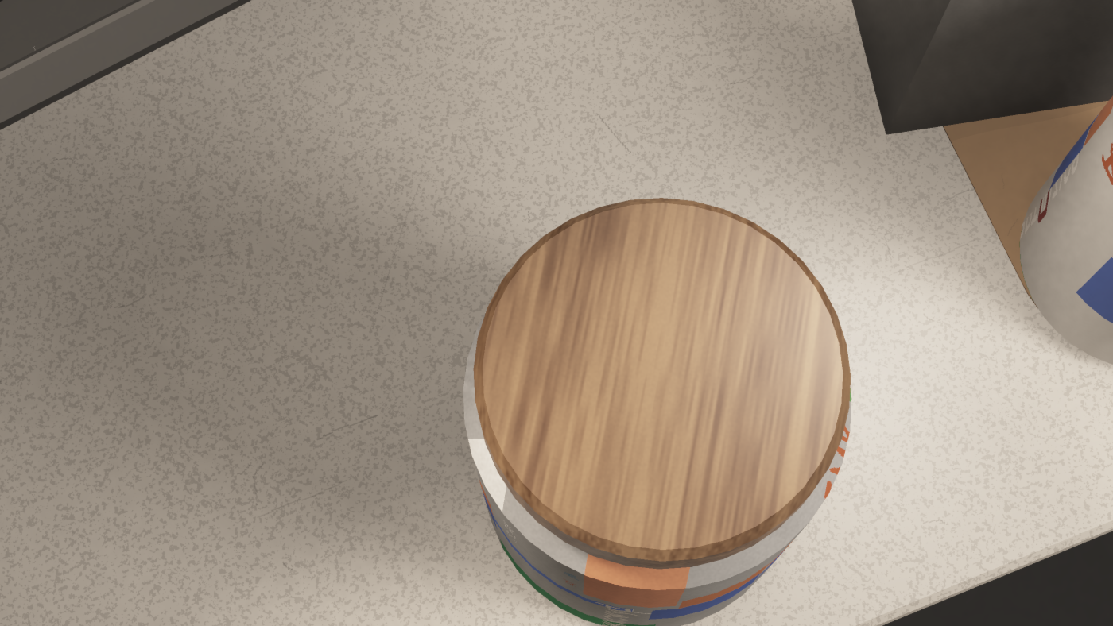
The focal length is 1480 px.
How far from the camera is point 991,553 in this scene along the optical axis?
1.320 ft

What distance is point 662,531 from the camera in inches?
11.64

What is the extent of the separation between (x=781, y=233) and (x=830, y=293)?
0.074 feet

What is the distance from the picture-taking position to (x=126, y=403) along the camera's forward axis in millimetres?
418

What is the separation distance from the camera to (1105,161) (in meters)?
0.354

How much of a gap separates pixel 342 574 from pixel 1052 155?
24.0 centimetres

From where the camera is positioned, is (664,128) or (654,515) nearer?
(654,515)

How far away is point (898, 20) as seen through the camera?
0.410 meters

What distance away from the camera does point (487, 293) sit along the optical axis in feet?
1.400

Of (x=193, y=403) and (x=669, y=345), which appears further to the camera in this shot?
(x=193, y=403)

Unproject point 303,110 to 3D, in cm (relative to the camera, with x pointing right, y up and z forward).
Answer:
(-7.6, 6.1, 44.5)

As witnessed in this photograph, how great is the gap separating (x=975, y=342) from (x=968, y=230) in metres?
0.034

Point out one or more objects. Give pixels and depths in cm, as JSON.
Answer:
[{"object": "jar", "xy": [655, 409], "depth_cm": 30.3}]

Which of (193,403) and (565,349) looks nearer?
(565,349)

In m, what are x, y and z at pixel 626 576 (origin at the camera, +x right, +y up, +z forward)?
(0.015, -0.056, 0.311)

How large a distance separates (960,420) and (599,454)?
0.154m

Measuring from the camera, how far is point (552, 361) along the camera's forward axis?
307mm

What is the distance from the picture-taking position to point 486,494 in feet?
1.089
